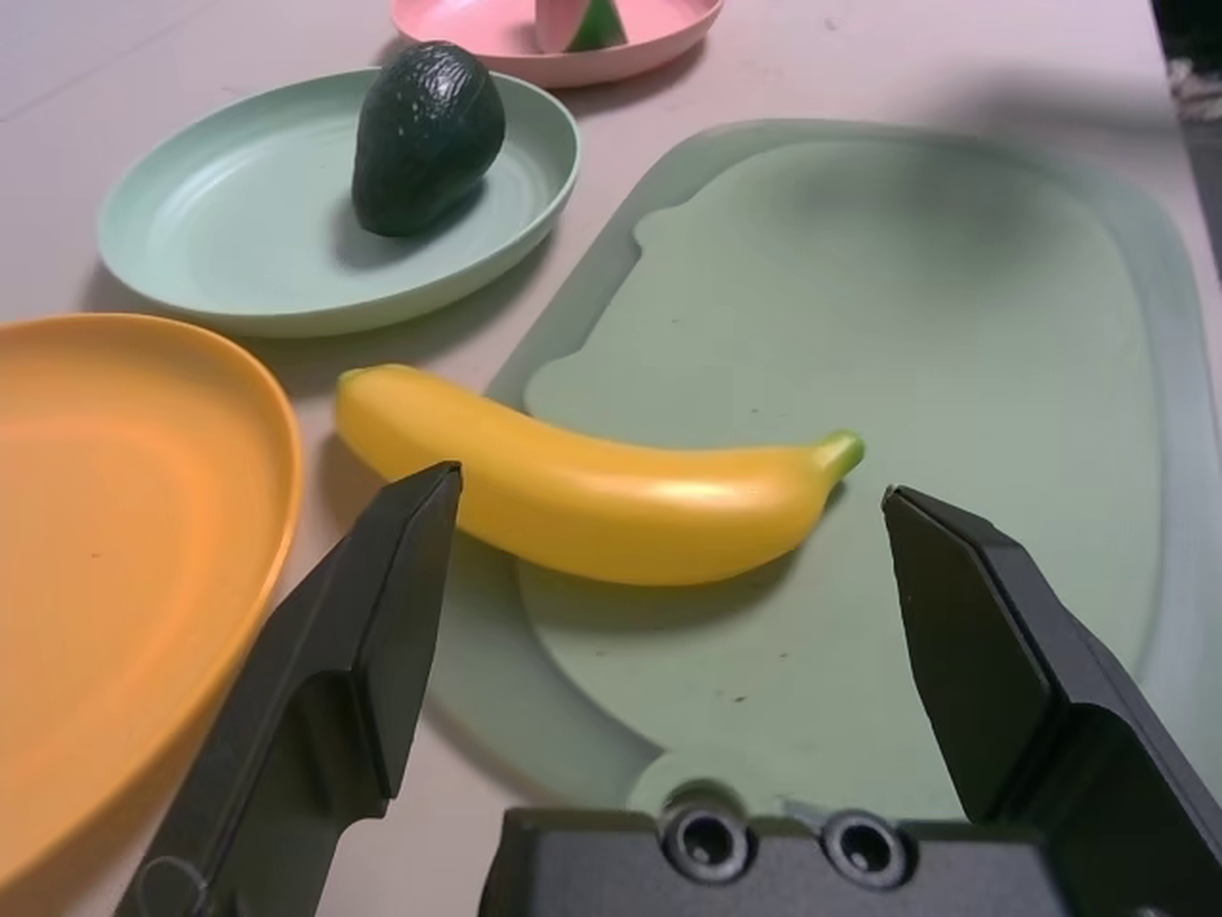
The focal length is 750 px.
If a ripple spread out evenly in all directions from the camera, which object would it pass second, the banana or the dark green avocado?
the dark green avocado
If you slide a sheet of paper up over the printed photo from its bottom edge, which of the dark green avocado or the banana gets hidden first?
the banana
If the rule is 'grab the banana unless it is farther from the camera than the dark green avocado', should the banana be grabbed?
yes
